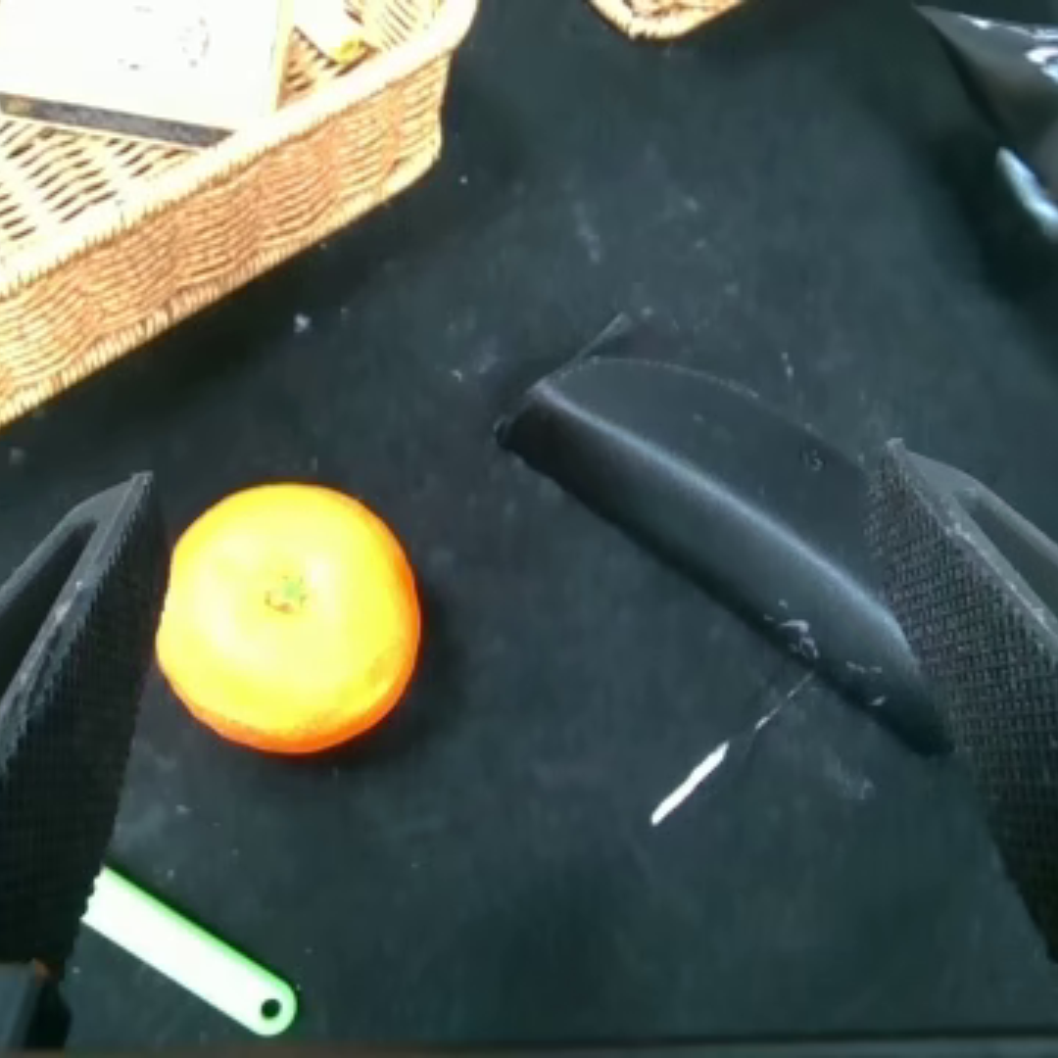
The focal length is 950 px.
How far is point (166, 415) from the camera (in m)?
0.312
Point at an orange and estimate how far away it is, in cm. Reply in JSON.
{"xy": [292, 603], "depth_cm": 24.6}
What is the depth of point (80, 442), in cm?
30.6
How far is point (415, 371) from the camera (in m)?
0.330
